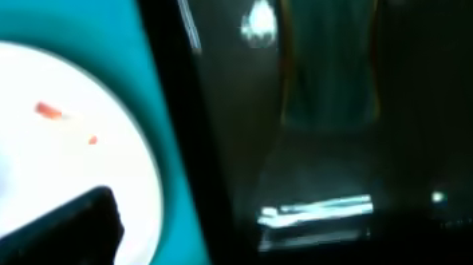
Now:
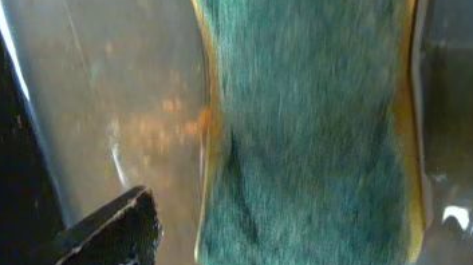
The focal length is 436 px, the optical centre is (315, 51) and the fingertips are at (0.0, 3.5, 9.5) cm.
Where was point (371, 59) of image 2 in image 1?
[359, 33]
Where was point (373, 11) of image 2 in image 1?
[359, 12]
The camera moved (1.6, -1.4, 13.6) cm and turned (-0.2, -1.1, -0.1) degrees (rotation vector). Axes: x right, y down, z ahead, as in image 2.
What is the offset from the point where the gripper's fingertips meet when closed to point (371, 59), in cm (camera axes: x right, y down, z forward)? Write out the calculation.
Same point in image 1: (359, 33)
Lens distortion: small, but there's too little parallax to triangulate reliably
Depth: about 8.6 cm
Right of the camera = (x - centre x) * depth / focal length = (371 - 315) * 8.6 / 436 = 1.1 cm
Down from the camera = (y - centre y) * depth / focal length = (59 - 51) * 8.6 / 436 = 0.2 cm
Offset = (right, down, depth) - fingertips = (1.1, 0.2, 8.6) - (0.0, 3.5, 9.5) = (1.1, -3.3, -0.9) cm
Would the fingertips close on that exact spot? no
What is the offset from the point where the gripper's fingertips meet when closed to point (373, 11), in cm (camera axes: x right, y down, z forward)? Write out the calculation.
Same point in image 1: (359, 12)
Lens distortion: small
Corrected for the turn = (359, 12) rotated by (0.2, 1.1, 0.1) degrees = (368, 10)
Shift in x = 368 - 373 = -5 px, too small to triangulate
Depth: about 8.5 cm
Right of the camera = (x - centre x) * depth / focal length = (373 - 315) * 8.5 / 436 = 1.1 cm
Down from the camera = (y - centre y) * depth / focal length = (11 - 51) * 8.5 / 436 = -0.8 cm
Offset = (right, down, depth) - fingertips = (1.1, -0.8, 8.5) - (0.0, 3.5, 9.5) = (1.1, -4.3, -1.0) cm
Would the fingertips close on that exact spot? no
